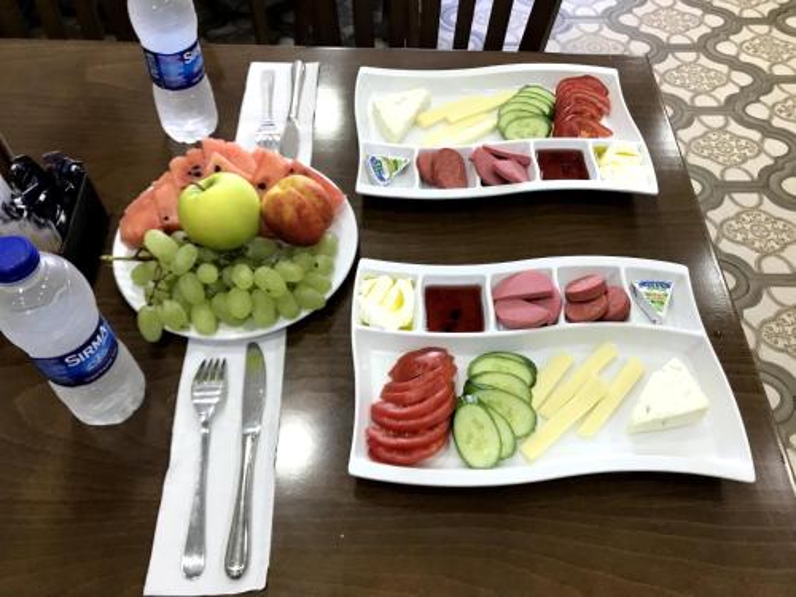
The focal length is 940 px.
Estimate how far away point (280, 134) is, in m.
1.017
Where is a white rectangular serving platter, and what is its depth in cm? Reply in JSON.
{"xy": [546, 343], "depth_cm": 87.1}
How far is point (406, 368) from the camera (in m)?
0.835
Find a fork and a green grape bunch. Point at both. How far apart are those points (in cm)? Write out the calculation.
Fork: pixel (204, 411), depth ≈ 80.8 cm
Green grape bunch: pixel (228, 282), depth ≈ 84.9 cm
Offset across the image ≈ 11.2 cm
Depth offset = 84.9 − 80.8 = 4.1 cm
Distance = √(offset across the image² + depth offset²) = √(11.2² + 4.1²) = 11.9 cm
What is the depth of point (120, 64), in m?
1.097
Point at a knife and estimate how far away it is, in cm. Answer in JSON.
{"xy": [247, 460], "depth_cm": 78.2}
